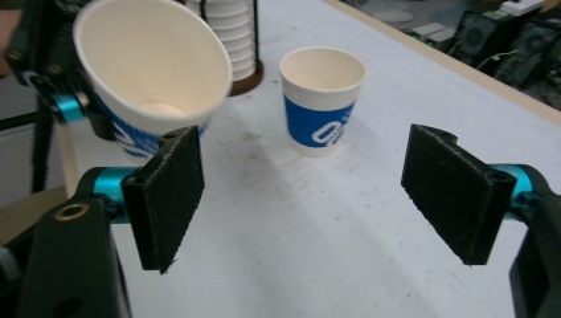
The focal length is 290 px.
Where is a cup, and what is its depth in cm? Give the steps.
Position in the image: (322, 70)
Edges: (322, 48), (322, 155)
Span in pixels = 155 - 48 = 107 px
Real span ~ 10.9 cm
Distance from the camera = focal length * real span / span in pixels = 290 * 10.9 / 107 = 29.5 cm
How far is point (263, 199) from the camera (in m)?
0.274
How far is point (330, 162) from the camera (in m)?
0.308
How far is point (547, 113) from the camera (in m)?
0.367
